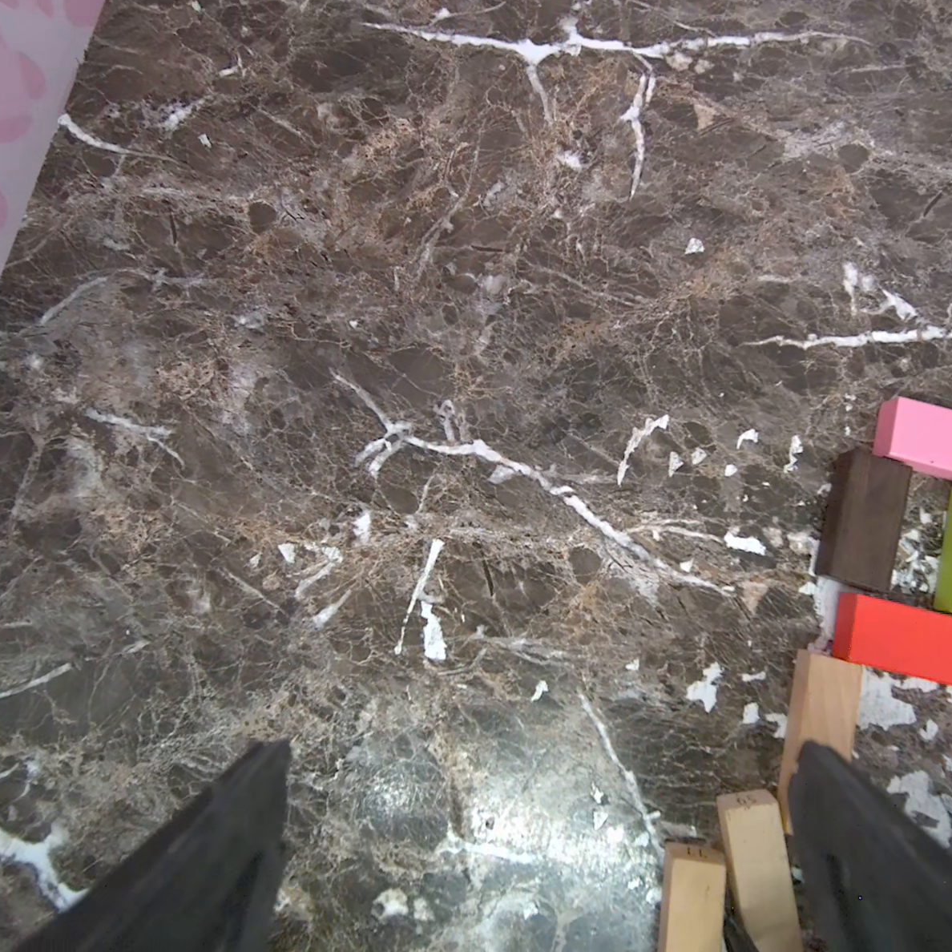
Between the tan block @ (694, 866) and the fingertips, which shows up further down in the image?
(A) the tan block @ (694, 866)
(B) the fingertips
(A)
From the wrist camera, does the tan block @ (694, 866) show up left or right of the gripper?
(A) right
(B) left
(A)
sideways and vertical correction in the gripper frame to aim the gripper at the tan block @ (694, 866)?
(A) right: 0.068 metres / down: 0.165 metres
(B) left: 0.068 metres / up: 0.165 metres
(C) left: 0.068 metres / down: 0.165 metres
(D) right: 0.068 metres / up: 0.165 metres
(A)
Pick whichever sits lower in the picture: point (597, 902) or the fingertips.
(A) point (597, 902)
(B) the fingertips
(A)
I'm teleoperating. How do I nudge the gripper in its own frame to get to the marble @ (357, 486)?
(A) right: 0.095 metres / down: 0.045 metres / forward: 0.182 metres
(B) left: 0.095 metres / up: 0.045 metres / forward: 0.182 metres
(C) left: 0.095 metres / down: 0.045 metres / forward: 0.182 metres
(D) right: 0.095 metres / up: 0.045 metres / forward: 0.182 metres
(C)
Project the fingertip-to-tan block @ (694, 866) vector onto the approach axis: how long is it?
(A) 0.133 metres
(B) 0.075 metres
(B)
